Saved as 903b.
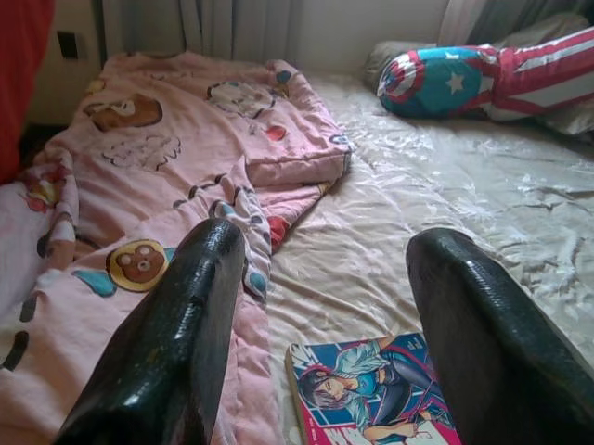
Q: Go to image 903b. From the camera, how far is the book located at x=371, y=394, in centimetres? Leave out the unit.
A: 42.0
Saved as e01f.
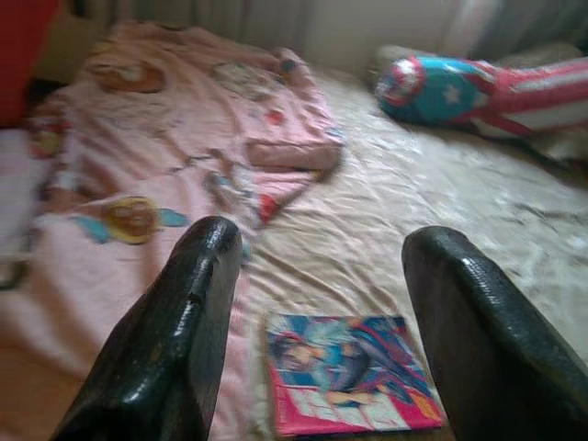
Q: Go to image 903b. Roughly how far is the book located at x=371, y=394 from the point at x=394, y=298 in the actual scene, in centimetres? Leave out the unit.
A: 17.6
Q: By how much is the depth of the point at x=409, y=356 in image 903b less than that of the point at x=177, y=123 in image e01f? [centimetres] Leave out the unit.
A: 30.5
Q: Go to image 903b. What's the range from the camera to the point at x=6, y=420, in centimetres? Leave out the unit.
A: 27.0
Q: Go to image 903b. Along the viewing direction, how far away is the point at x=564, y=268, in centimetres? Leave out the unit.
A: 71.6
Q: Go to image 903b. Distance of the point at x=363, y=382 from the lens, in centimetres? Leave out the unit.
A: 43.0
